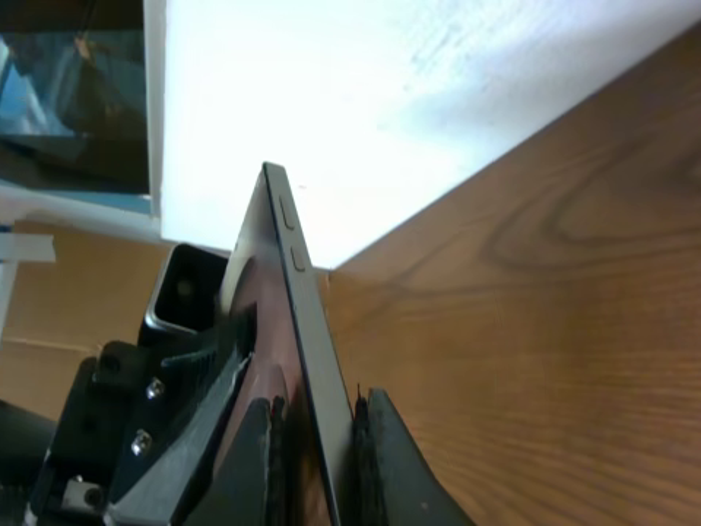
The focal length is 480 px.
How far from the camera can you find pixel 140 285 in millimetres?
844

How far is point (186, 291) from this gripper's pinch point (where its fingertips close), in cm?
14.3

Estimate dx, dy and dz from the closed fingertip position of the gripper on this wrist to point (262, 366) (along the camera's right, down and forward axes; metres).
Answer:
(-0.013, -0.007, 0.028)

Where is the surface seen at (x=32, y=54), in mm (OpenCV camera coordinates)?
(-349, -230, 484)

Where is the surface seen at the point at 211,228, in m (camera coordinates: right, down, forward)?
(-0.249, -0.061, 0.824)

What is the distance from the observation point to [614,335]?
0.354m

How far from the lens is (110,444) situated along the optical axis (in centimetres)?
17.3

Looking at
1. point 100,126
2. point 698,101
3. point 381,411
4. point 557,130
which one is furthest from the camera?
point 100,126

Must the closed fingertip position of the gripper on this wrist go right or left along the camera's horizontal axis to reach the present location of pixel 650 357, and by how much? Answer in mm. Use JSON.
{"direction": "right", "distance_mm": 203}

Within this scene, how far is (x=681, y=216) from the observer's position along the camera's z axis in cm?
32.5

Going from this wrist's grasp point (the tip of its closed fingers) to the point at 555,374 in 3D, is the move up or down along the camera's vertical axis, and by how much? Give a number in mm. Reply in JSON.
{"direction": "down", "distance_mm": 55}

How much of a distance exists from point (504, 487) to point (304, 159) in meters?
0.390

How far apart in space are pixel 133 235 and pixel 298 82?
1.898 feet

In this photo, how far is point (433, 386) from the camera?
21.95 inches

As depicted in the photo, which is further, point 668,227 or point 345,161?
point 345,161

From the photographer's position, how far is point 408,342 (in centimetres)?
63.1

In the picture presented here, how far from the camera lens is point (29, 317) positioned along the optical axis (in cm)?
75.8

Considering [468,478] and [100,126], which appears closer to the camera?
[468,478]

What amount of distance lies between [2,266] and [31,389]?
0.217 meters

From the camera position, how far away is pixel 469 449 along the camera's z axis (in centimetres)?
47.7

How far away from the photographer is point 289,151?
0.541m

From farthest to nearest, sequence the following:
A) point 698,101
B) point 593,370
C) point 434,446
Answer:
point 434,446 → point 593,370 → point 698,101

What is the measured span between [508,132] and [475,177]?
8.7cm

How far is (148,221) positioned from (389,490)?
90.6cm

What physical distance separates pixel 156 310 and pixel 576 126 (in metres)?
0.376

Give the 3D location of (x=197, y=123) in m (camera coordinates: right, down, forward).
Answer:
(-0.168, -0.154, 0.507)

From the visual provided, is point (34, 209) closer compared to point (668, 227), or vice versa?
point (668, 227)
